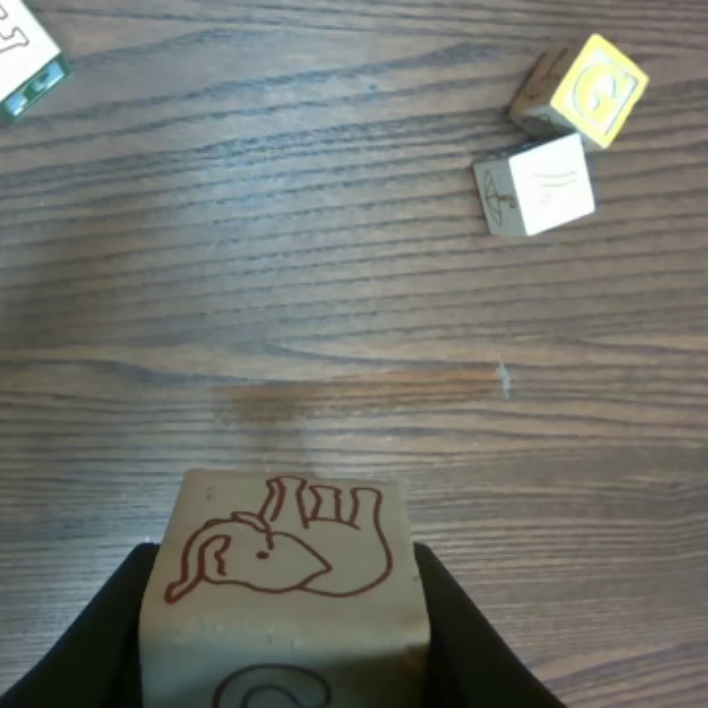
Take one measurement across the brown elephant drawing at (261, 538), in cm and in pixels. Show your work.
Real size: about 2.4 cm
Opposite edges: (187, 541), (382, 534)
Size in pixels = sqrt((382 - 187)^2 + (541 - 534)^2) = 195 px
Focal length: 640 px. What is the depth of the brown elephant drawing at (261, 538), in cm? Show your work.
Distance = focal length * real size / size in pixels = 640 * 2.4 / 195 = 7.9 cm
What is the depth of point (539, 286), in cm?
27.6
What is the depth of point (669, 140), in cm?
27.1
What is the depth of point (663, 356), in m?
0.293
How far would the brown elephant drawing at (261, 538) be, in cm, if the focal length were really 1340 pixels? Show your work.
Distance = focal length * real size / size in pixels = 1340 * 2.4 / 195 = 16.5 cm
